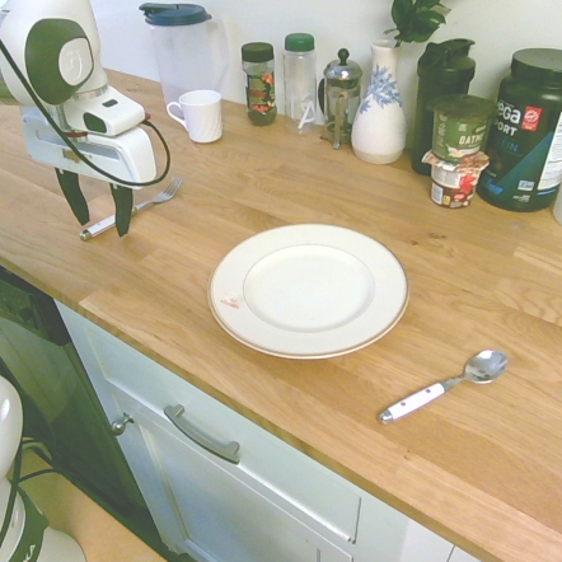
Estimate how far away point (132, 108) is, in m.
0.641
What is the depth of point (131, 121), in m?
0.633
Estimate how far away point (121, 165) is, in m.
0.656
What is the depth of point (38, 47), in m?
0.495
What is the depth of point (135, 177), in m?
0.654
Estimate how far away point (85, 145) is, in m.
0.666
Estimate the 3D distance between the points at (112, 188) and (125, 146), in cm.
9.1
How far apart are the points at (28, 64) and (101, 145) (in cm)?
16.6
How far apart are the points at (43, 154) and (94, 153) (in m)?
0.098
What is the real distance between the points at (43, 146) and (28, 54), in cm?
23.0
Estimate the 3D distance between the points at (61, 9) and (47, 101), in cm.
10.4
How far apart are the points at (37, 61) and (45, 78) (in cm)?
1.7
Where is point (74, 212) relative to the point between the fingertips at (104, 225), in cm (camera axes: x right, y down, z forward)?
-4.4, -1.9, -0.5
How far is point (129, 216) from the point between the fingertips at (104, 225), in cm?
5.9
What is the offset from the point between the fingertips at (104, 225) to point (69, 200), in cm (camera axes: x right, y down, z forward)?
-4.6, -3.7, -1.7
